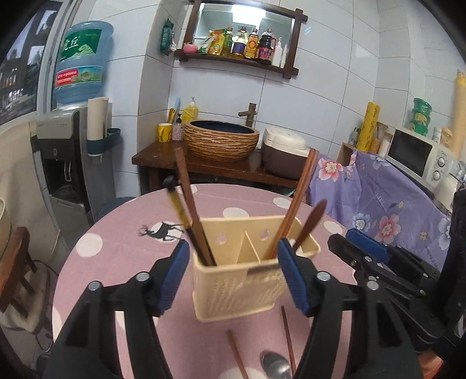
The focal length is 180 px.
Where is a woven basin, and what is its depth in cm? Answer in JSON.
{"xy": [221, 140], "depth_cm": 73.7}
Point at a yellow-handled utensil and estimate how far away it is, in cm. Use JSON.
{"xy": [178, 204], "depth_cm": 12.4}
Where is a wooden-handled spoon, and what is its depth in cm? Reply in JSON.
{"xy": [310, 224], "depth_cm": 20.2}
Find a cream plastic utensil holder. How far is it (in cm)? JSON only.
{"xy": [237, 280], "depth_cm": 16.5}
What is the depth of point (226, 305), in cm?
20.1
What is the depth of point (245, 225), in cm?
22.3
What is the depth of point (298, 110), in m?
1.056
